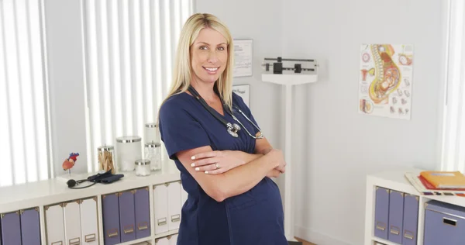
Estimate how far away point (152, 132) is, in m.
3.545
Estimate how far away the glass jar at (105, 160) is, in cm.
325.0
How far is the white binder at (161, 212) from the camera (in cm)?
330.1
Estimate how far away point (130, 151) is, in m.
3.371
